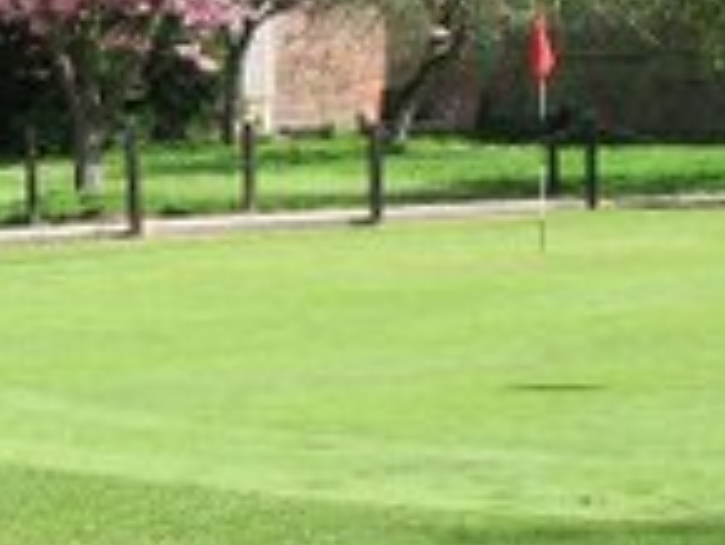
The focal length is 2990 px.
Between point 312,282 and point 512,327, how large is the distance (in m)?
3.94

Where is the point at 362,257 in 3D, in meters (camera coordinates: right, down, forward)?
(0.00, -0.12, 23.27)

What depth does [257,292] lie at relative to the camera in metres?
19.9

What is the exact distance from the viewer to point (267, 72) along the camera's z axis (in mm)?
54516

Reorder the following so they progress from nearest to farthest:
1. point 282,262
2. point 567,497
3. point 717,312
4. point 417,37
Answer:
point 567,497, point 717,312, point 282,262, point 417,37

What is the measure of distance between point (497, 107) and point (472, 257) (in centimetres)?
2983

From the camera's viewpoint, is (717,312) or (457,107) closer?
(717,312)

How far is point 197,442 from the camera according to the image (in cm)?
1220

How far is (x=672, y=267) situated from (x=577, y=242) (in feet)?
11.4

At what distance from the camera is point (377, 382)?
14180mm

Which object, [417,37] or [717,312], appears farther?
[417,37]

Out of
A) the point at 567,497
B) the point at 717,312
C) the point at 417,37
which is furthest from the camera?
the point at 417,37

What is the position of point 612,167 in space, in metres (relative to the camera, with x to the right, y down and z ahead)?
(3.24, -1.38, 39.98)

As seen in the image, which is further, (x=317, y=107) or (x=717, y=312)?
(x=317, y=107)

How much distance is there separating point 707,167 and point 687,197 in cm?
577

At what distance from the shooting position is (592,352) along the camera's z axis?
15410 mm

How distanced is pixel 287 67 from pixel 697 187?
20.8 metres

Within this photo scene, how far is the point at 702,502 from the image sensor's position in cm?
1031

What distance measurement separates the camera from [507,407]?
1310 cm

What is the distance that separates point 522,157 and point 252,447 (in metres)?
31.6

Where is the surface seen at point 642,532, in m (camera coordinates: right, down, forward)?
(0.88, 0.82, 9.71)

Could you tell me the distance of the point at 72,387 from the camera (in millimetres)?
14389

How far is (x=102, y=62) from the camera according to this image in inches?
1443
